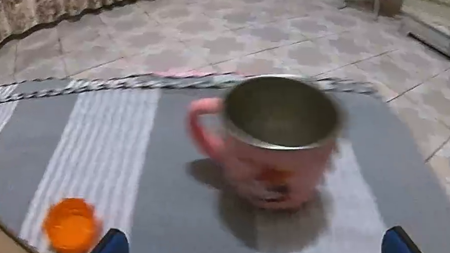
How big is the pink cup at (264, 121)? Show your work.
True size ≈ 8.7 cm
Opposite edges: (239, 194), (281, 76)
Size in the image = √((281 − 239)² + (194 − 76)²) = 125 px
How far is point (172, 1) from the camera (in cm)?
204.0
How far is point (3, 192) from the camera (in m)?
0.201
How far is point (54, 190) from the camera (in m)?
0.211
